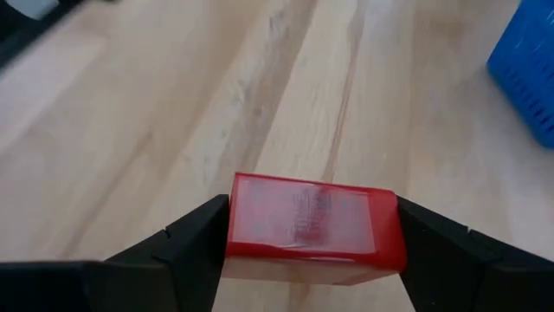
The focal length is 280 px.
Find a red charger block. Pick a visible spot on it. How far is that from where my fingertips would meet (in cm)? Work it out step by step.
Where the fingertips would meet: at (305, 205), depth: about 10.9 cm
Red charger block: at (316, 230), depth: about 8.6 cm
Ahead = object depth - fingertip depth = 8.6 - 10.9 = -2.3 cm
Right of the fingertips: about 0.1 cm
Down from the fingertips: about 0.4 cm
Straight-line distance = sqrt(ahead^2 + right^2 + down^2) = sqrt((-2.3)^2 + 0.1^2 + 0.4^2) = 2.3 cm
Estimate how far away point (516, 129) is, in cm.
20.5
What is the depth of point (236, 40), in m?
0.23
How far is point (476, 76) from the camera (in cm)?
23.1
